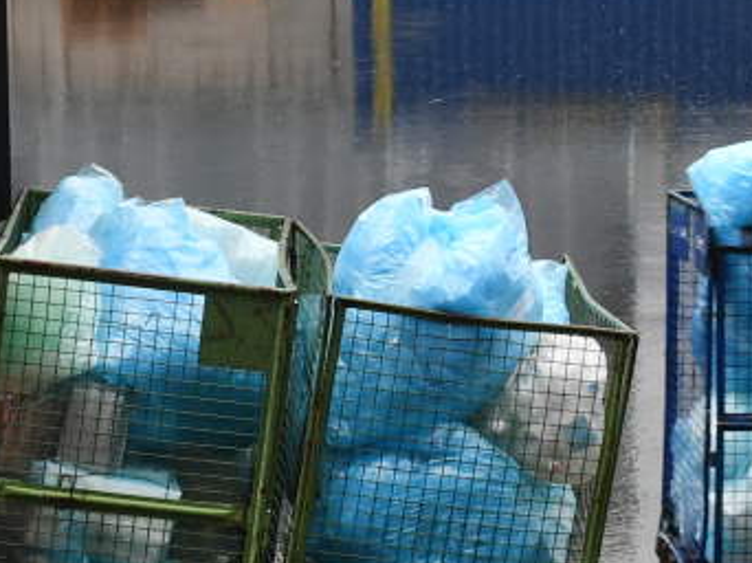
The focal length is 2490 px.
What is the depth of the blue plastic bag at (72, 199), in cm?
602.7
